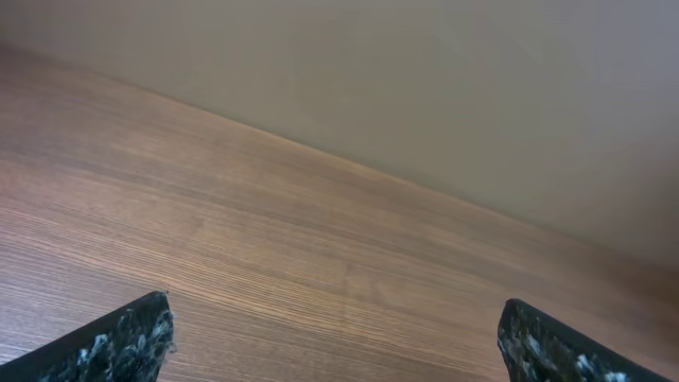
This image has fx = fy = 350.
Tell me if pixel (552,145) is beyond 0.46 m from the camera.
Yes

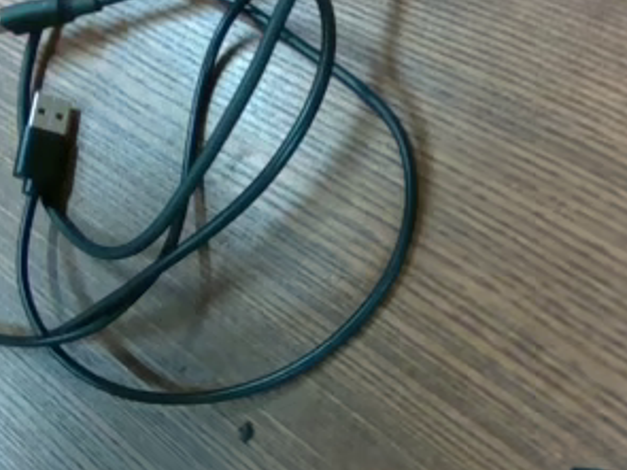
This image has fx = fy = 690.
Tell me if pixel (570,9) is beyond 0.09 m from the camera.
Yes

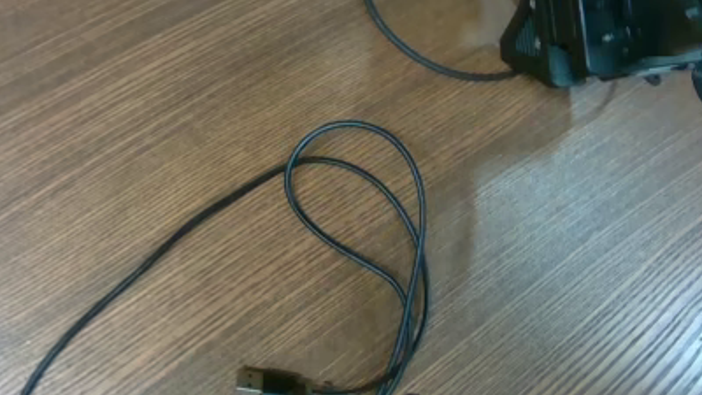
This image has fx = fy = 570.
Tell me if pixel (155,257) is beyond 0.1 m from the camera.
Yes

